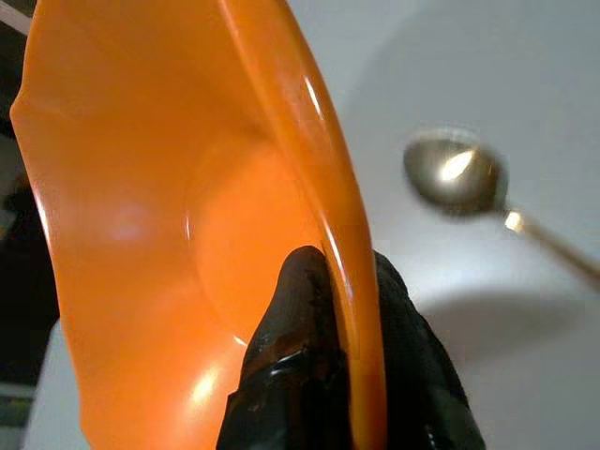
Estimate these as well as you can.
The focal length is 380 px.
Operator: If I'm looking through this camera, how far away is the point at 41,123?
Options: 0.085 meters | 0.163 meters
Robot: 0.163 meters
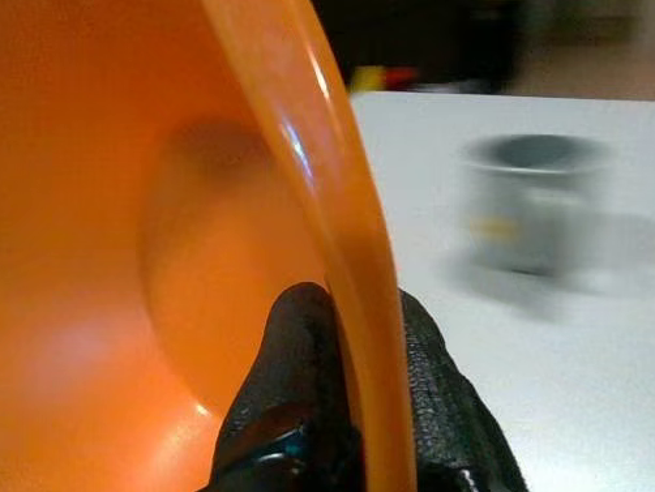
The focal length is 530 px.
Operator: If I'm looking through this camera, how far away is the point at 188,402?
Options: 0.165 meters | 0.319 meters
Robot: 0.165 meters
